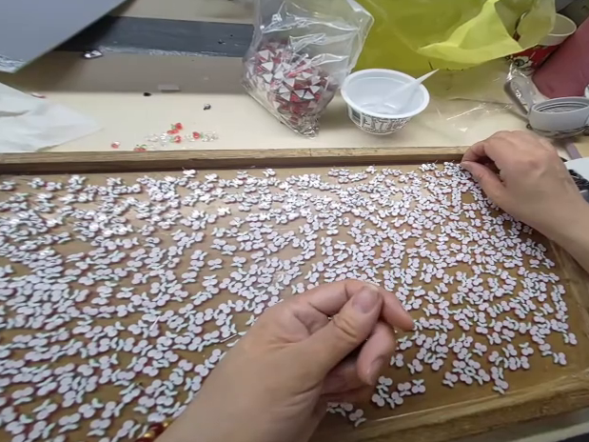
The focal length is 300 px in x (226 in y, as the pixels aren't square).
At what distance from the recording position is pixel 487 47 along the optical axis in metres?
0.197

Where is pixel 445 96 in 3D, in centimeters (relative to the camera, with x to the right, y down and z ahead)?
(18.2, -20.4, 31.5)

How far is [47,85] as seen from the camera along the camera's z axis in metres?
0.350

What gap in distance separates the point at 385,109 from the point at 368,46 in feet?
0.318

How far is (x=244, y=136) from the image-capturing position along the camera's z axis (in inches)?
12.20

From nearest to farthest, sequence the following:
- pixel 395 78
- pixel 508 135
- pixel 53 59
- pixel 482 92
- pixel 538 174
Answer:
pixel 538 174, pixel 508 135, pixel 395 78, pixel 482 92, pixel 53 59

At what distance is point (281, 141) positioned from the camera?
0.997 ft

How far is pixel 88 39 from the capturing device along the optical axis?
37.6 centimetres

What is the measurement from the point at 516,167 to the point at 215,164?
0.250 metres

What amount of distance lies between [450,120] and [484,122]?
0.045 meters

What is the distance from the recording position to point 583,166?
0.236 m

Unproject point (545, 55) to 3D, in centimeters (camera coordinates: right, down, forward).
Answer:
(31.7, -28.3, 28.3)

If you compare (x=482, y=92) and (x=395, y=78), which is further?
(x=482, y=92)

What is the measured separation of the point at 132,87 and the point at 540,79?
1.633 feet

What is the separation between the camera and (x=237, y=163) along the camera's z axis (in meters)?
0.280

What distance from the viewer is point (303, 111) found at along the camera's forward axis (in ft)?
0.903

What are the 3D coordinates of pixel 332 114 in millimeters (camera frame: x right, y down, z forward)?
(39, -156, 315)

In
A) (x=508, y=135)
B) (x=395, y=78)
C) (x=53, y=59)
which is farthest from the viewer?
(x=53, y=59)

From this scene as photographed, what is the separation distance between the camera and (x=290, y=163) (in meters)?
0.277

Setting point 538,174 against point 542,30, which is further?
point 542,30

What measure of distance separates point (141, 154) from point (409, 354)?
0.293 metres

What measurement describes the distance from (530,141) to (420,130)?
0.404 ft

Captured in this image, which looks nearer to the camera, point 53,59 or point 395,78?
point 395,78
